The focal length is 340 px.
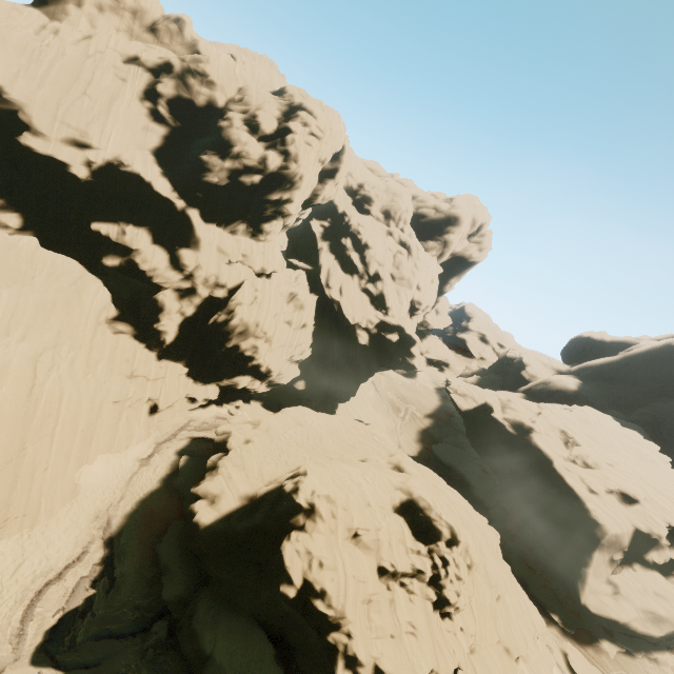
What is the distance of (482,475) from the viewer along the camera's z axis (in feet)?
189

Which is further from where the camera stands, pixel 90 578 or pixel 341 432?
pixel 341 432

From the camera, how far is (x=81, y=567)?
69.0ft

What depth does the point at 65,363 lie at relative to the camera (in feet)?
82.1

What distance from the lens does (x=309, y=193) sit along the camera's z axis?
146ft

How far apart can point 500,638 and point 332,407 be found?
128 ft

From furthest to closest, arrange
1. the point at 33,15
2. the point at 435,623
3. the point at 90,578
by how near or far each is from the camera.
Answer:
1. the point at 33,15
2. the point at 90,578
3. the point at 435,623

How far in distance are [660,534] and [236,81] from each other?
6988 cm

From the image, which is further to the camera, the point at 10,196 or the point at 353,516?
the point at 10,196

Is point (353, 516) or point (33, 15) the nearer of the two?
point (353, 516)

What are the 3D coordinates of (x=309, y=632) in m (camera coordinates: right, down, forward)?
(-1.66, 17.61, 20.09)

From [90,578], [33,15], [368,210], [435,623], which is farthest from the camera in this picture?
[368,210]

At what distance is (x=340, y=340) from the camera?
5509cm

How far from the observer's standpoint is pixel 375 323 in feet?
178

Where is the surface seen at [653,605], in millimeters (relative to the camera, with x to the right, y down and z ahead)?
(31547, 26718, 33594)

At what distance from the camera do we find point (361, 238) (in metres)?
59.1

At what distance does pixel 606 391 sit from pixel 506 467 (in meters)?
36.5

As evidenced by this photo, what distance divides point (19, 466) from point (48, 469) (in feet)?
10.2

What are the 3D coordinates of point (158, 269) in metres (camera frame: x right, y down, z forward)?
(-18.17, -6.92, 34.31)

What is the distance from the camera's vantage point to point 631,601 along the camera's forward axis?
33.6 meters

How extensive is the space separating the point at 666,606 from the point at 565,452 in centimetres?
1636

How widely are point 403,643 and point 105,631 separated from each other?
53.0 feet

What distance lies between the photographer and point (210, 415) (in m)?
40.6
